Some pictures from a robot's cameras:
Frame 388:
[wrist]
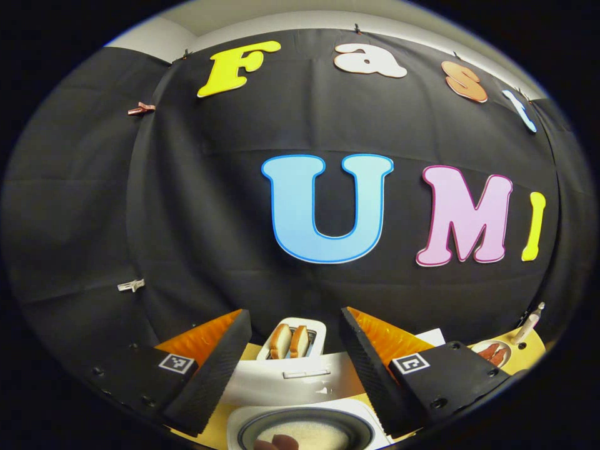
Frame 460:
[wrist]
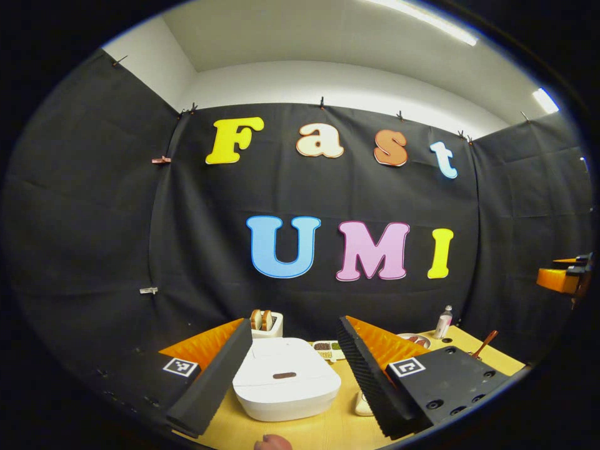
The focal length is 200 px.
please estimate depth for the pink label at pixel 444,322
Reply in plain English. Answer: Seen from the camera, the pink label at pixel 444,322 lies at a depth of 641 mm.
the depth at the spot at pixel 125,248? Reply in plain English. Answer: The distance from the camera to the spot at pixel 125,248 is 615 mm.
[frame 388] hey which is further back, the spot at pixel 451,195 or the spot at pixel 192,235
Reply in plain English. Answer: Of the spot at pixel 451,195 and the spot at pixel 192,235, the camera is farther from the spot at pixel 192,235.
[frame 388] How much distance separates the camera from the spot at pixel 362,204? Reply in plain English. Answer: From where the picture was taken, the spot at pixel 362,204 is about 471 mm away.
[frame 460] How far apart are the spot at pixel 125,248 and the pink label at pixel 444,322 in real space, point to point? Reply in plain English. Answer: The actual distance between the spot at pixel 125,248 and the pink label at pixel 444,322 is close to 1491 mm.
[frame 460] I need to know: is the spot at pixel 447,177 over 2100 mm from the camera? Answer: no
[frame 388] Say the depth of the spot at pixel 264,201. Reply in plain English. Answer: The range from the camera to the spot at pixel 264,201 is 512 mm.
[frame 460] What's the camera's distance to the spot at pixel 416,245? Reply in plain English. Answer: From where the picture was taken, the spot at pixel 416,245 is about 868 mm away.
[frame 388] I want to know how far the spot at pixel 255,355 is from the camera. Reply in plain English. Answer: The estimated depth of the spot at pixel 255,355 from the camera is 494 mm.
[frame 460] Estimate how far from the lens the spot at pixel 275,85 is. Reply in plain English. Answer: The scene depth at the spot at pixel 275,85 is 1019 mm.
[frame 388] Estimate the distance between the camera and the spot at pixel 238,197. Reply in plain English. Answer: Measured from the camera, the spot at pixel 238,197 is 522 mm away.
